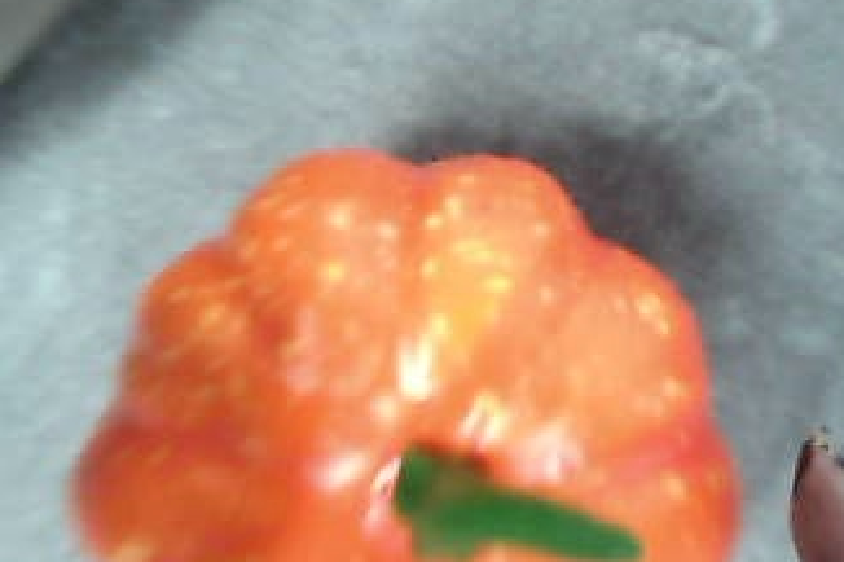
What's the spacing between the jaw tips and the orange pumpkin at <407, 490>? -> Approx. 0.2 inches
